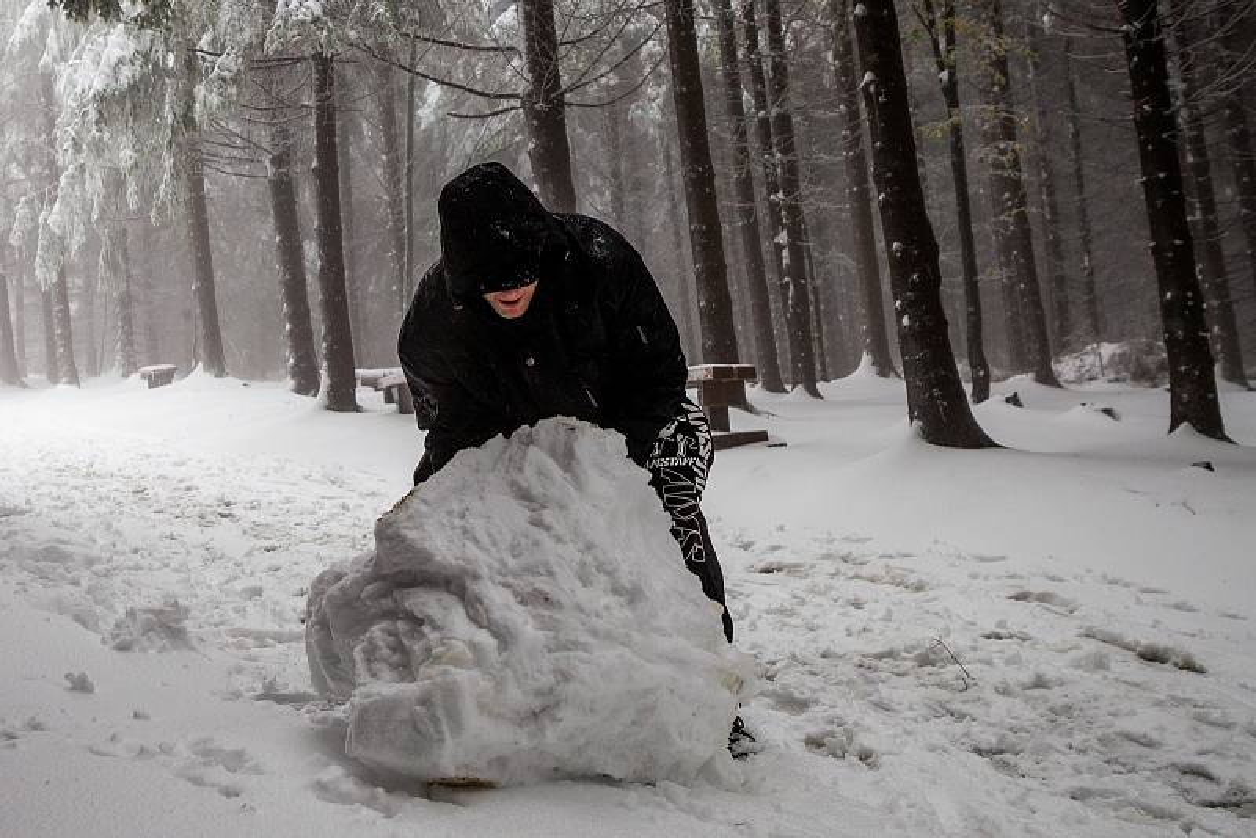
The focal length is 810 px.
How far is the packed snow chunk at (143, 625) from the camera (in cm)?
299.8
